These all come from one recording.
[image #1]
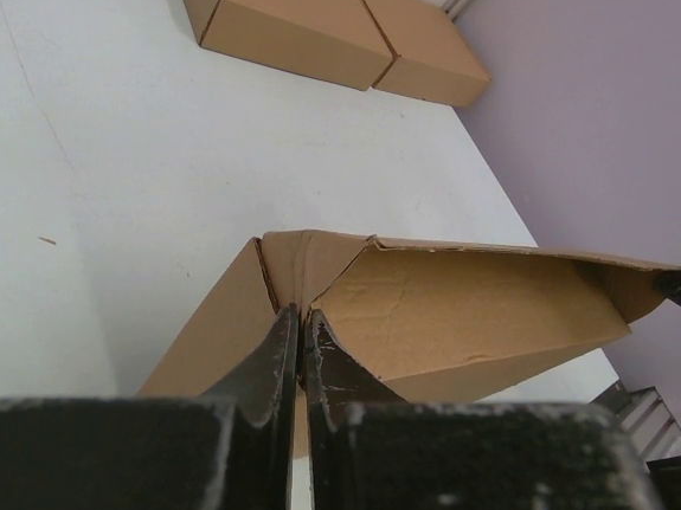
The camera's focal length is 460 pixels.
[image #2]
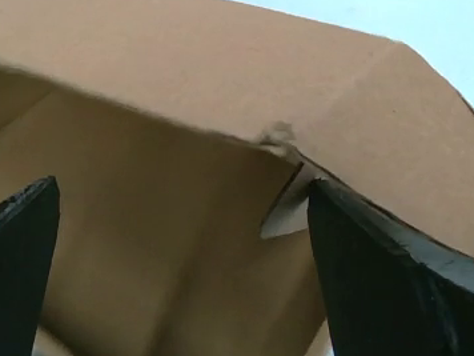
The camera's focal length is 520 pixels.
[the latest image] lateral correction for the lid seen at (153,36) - 0.8cm to the left.
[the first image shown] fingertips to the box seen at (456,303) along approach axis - 4.9cm.
